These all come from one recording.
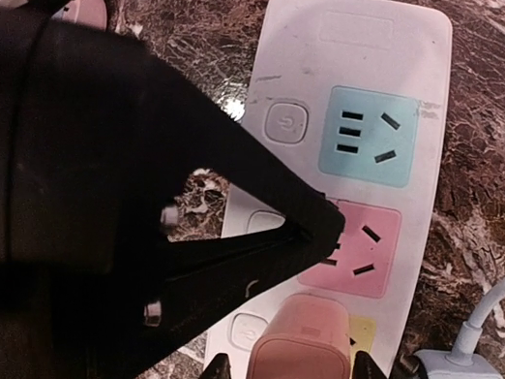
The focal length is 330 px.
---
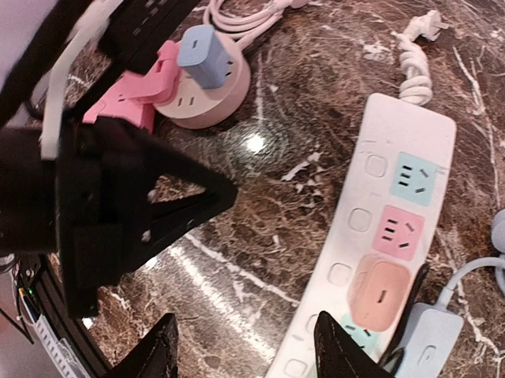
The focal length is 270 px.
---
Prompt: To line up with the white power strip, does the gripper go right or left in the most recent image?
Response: right

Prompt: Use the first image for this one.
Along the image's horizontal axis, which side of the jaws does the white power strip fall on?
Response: right

